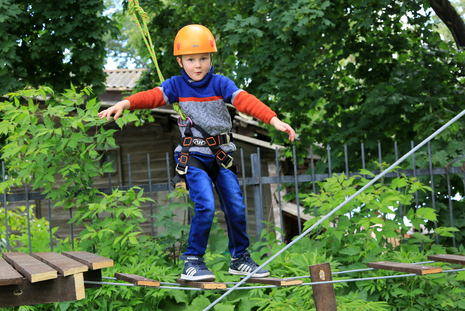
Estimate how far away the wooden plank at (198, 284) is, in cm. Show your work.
Edge pixels: (176, 282), (226, 287)
Actual size ≈ 28.7 cm
Size in pixels = sqrt((226 - 176)^2 + (287 - 282)^2) = 50 px
Focal length ≈ 910 px
Distance from the camera = focal length * actual size / size in pixels = 910 * 28.7 / 50 = 522.3 cm
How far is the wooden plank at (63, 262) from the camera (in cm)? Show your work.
Edge pixels: (31, 254), (88, 269)
Actual size ≈ 33.8 cm
Size in pixels = sqrt((88 - 31)^2 + (269 - 254)^2) = 59 px
Distance from the camera = focal length * actual size / size in pixels = 910 * 33.8 / 59 = 521.3 cm
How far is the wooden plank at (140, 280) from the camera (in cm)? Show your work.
Edge pixels: (114, 274), (159, 285)
Actual size ≈ 27.8 cm
Size in pixels = sqrt((159 - 114)^2 + (285 - 274)^2) = 46 px
Distance from the camera = focal length * actual size / size in pixels = 910 * 27.8 / 46 = 550.0 cm
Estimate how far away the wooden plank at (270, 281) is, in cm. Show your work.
Edge pixels: (248, 279), (301, 283)
Actual size ≈ 30.9 cm
Size in pixels = sqrt((301 - 248)^2 + (283 - 279)^2) = 53 px
Distance from the camera = focal length * actual size / size in pixels = 910 * 30.9 / 53 = 530.5 cm
